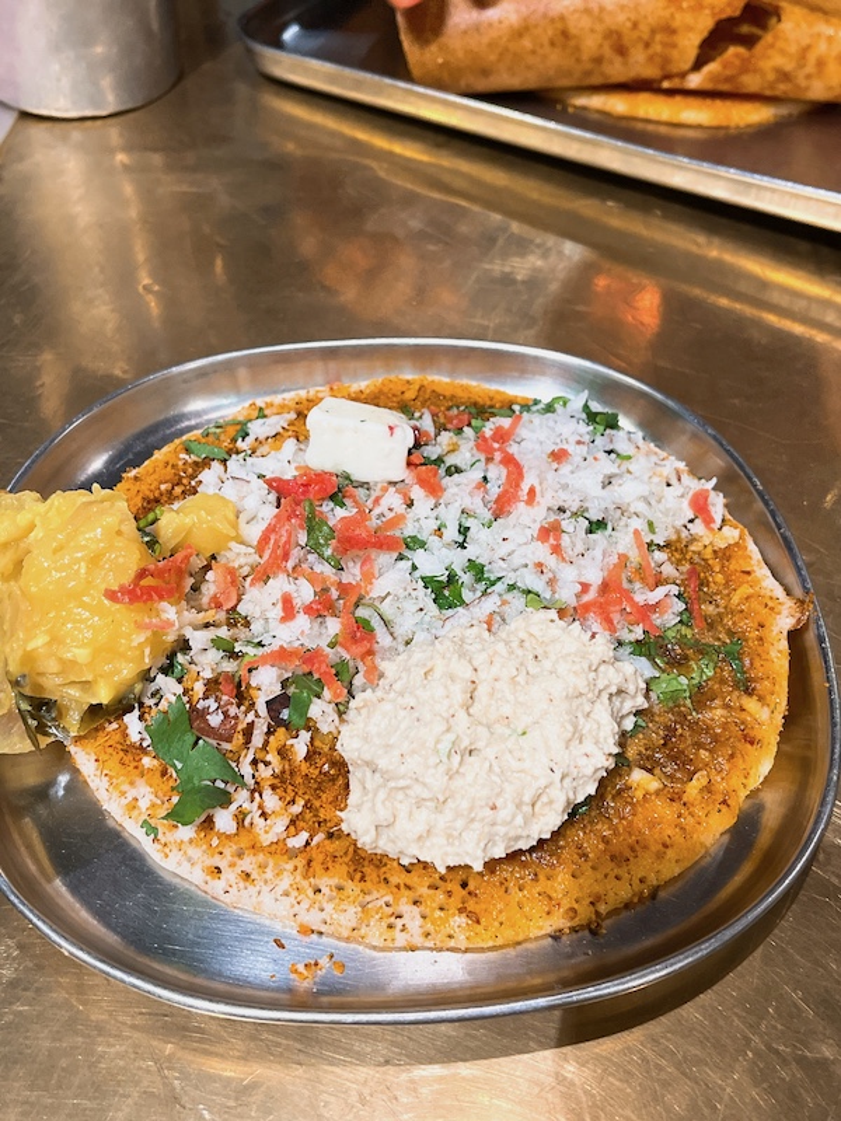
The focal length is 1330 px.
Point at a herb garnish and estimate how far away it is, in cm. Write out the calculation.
Pixel: (191, 765)
Edge pixels: (167, 709), (209, 809)
Size in pixels = sqrt((209 - 167)^2 + (809 - 709)^2) = 108 px
Physical size ≈ 2.8 cm
Distance from the camera = focal length * physical size / size in pixels = 1330 * 2.8 / 108 = 34.5 cm
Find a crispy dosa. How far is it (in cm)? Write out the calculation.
Pixel: (524, 883)
Edge pixels: (138, 838), (782, 715)
Size in pixels = sqrt((782 - 138)^2 + (838 - 715)^2) = 656 px
Physical size ≈ 16.9 cm
Distance from the camera = focal length * physical size / size in pixels = 1330 * 16.9 / 656 = 34.3 cm
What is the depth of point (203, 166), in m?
0.593
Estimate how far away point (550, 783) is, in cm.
32.4
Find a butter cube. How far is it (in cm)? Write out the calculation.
Pixel: (359, 440)
Edge pixels: (307, 425), (407, 454)
Size in pixels = sqrt((407 - 307)^2 + (454 - 425)^2) = 104 px
Physical size ≈ 3.1 cm
Distance from the camera = focal length * physical size / size in pixels = 1330 * 3.1 / 104 = 39.6 cm
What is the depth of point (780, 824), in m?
0.344
